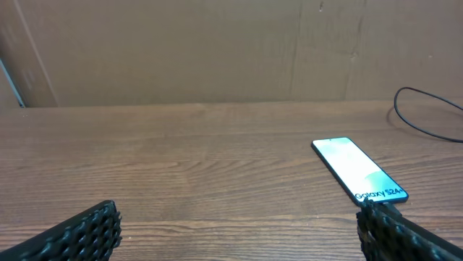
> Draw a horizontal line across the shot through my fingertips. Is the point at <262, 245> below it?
Yes.
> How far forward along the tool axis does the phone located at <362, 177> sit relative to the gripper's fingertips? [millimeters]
Around 211 millimeters.
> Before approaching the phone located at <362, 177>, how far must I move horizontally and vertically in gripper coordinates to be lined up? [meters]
Right by 0.195 meters, down by 0.143 meters.
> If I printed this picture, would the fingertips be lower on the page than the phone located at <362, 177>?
Yes.
